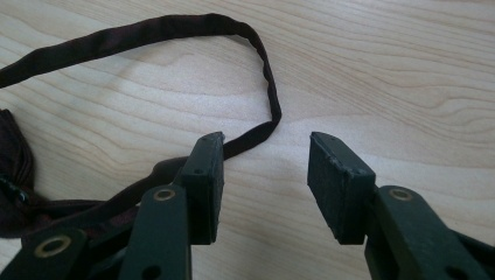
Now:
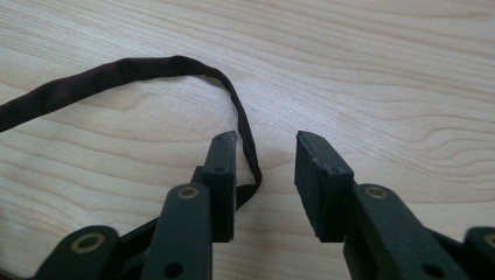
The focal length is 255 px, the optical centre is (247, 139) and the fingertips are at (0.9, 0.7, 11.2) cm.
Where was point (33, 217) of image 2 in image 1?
[74, 151]
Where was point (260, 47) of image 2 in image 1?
[286, 19]
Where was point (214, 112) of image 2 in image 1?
[241, 71]
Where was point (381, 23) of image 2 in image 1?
[396, 4]
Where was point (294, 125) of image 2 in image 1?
[314, 86]
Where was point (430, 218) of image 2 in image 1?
[445, 180]
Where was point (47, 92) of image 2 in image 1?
[102, 38]
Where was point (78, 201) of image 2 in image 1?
[115, 140]
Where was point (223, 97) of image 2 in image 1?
[251, 58]
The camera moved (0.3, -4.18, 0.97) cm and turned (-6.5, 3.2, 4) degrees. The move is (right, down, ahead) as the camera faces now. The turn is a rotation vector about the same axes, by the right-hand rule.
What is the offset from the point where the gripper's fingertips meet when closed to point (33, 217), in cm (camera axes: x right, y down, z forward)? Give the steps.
Match in image 1: (74, 151)
Lens distortion: small
With the camera's turn undone = (74, 151) rotated by (6.5, -3.2, -4) degrees = (53, 135)
Parallax in y = 135 − 217 = -82 px
Pixels from centre = 135 − 139 = -4 px
Depth = (focal length × move down − pixels from centre × move ahead) ÷ parallax = (255 × (-4.18) − (-4) × 0.97) ÷ (-82) = (-1065.9 − (-3.88)) ÷ (-82) = -1062.02 ÷ (-82) = 13.0 cm
Right of the camera = (x − centre x) × depth ÷ focal length = (33 − 247) × 13.0 ÷ 255 = -10.9 cm
Down from the camera = (y − centre y) × depth ÷ focal length = (217 − 139) × 13.0 ÷ 255 = 4.0 cm
From the fingertips = (right, down, depth) − fingertips = (-10.9, 4.0, 13.0) − (0.9, 0.7, 11.2) = (-11.8, 3.3, 1.8) cm
Would the fingertips close on that exact spot? no
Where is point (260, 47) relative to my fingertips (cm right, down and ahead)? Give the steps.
Match in image 1: (286, 19)
Lens distortion: small
With the camera's turn undone = (286, 19) rotated by (6.5, -3.2, -4) degrees = (264, -20)
Parallax in y = -20 − 47 = -67 px
Pixels from centre = -20 − 139 = -159 px
Depth = (focal length × move down − pixels from centre × move ahead) ÷ parallax = (255 × (-4.18) − (-159) × 0.97) ÷ (-67) = (-1065.9 − (-154.23)) ÷ (-67) = -911.67 ÷ (-67) = 13.6 cm
Right of the camera = (x − centre x) × depth ÷ focal length = (260 − 247) × 13.6 ÷ 255 = 0.7 cm
Down from the camera = (y − centre y) × depth ÷ focal length = (47 − 139) × 13.6 ÷ 255 = -4.9 cm
From the fingertips = (right, down, depth) − fingertips = (0.7, -4.9, 13.6) − (0.9, 0.7, 11.2) = (-0.2, -5.6, 2.4) cm
Would the fingertips close on that exact spot? no
